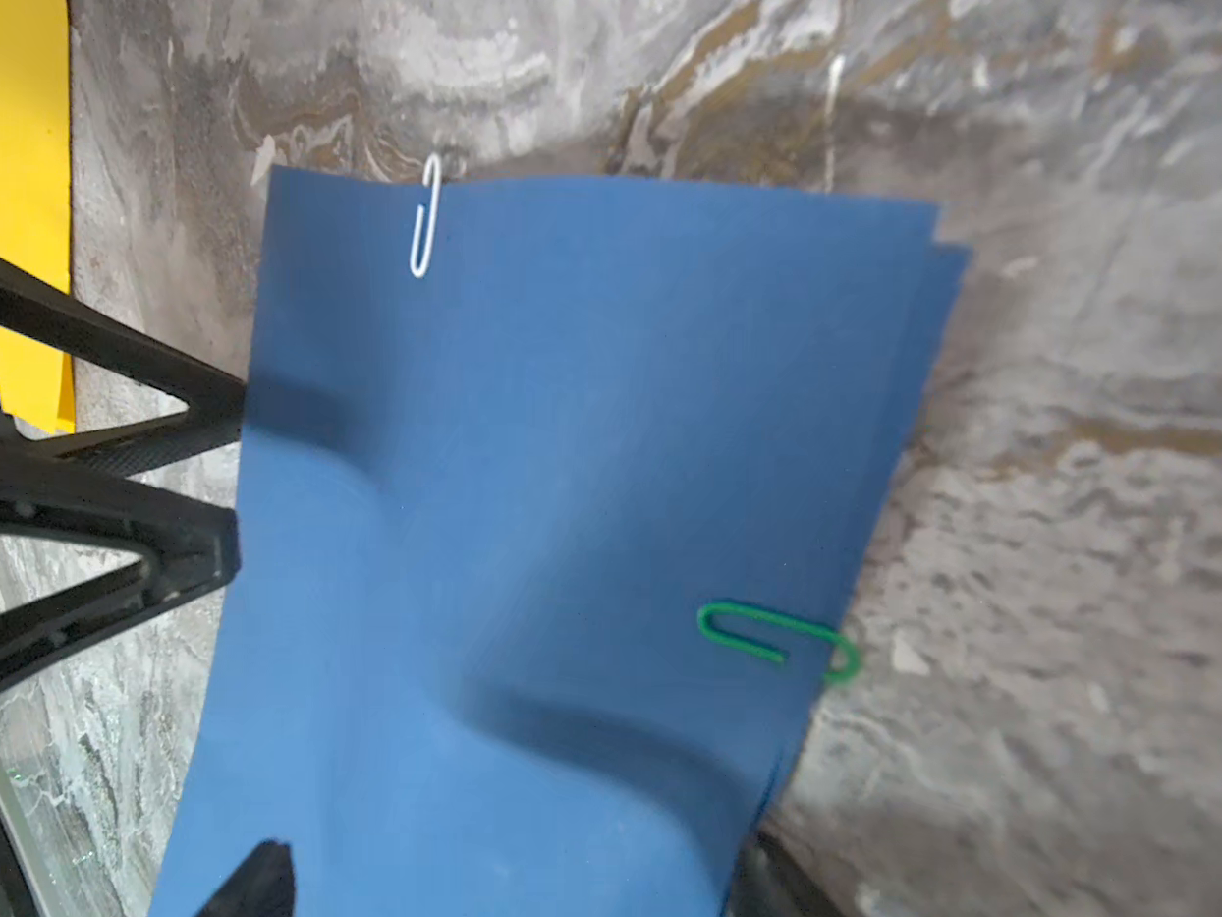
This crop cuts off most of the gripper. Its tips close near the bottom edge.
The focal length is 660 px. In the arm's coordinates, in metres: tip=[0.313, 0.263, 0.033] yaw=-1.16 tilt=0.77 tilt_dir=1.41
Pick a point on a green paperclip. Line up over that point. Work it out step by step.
Green paperclip: pixel (717, 606)
Going straight down, the gripper lands at: (596, 821)
Offset right in the picture: about 0.020 m
Offset up in the picture: about 0.037 m
Picture right, in the arm's axes = (cos(yaw), sin(yaw)) = (cos(-1.16), sin(-1.16)) = (0.399, -0.917)
Picture up, in the arm's axes = (-sin(yaw), cos(yaw)) = (0.917, 0.399)
Move = offset right * picture right + offset up * picture up = 0.020 * (0.399, -0.917) + 0.037 * (0.917, 0.399) = (0.042, -0.004) m
Target = tip + move = (0.313, 0.263) + (0.042, -0.004) = (0.355, 0.259) m
Length of the move = sqrt(0.042^2 + (-0.004)^2) = 0.042 m
Lined up before the move (within 0.02 m)? 0.042 >= 0.02, so no
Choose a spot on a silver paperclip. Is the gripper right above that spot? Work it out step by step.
Silver paperclip: pixel (429, 177)
Going straight down, the gripper lands at: (596, 821)
Offset right in the picture: about -0.042 m
Offset up in the picture: about 0.108 m
Picture right, in the arm's axes = (cos(yaw), sin(yaw)) = (cos(-1.16), sin(-1.16)) = (0.399, -0.917)
Picture up, in the arm's axes = (-sin(yaw), cos(yaw)) = (0.917, 0.399)
Move = offset right * picture right + offset up * picture up = -0.042 * (0.399, -0.917) + 0.108 * (0.917, 0.399) = (0.082, 0.082) m
Target = tip + move = (0.313, 0.263) + (0.082, 0.082) = (0.395, 0.345) m
Length of the move = sqrt(0.082^2 + 0.082^2) = 0.116 m
Lined up (within 0.02 m)? 0.116 >= 0.02, so no
